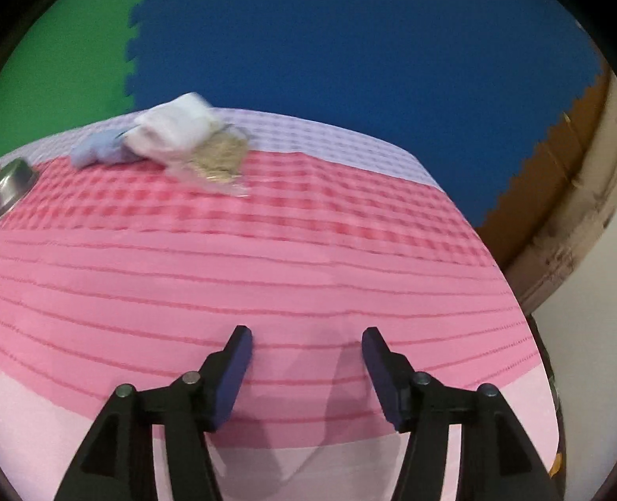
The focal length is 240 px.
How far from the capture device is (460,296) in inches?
7.60

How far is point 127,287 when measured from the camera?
121 mm

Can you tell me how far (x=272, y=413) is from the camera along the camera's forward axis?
0.326ft

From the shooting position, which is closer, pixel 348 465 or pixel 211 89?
pixel 348 465

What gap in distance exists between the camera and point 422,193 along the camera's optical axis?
0.320 meters

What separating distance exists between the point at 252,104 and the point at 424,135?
0.353 m

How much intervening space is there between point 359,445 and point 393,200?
25.2 centimetres

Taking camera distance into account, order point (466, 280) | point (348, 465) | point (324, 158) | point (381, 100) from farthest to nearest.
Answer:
point (381, 100), point (324, 158), point (466, 280), point (348, 465)

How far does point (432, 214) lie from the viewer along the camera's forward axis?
0.283 meters

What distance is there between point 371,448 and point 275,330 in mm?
88

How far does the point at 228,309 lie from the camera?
132 millimetres

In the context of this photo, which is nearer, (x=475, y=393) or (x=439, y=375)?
(x=475, y=393)

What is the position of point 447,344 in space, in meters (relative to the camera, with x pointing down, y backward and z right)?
(0.070, -0.153, 0.107)

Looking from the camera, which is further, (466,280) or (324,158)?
(324,158)

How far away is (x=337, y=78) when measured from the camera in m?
0.349

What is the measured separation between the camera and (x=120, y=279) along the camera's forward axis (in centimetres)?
12.2

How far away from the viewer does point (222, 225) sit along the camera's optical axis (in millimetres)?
176

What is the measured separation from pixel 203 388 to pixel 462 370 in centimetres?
17.5

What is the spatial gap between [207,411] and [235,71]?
451 mm

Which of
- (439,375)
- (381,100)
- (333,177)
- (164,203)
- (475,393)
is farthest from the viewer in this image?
(381,100)

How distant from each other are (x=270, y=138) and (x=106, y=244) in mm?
251

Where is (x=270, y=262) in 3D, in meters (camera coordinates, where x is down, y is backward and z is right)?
(0.008, -0.164, -0.026)

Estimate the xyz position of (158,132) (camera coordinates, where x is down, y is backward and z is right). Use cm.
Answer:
(-11.0, -16.9, -13.5)
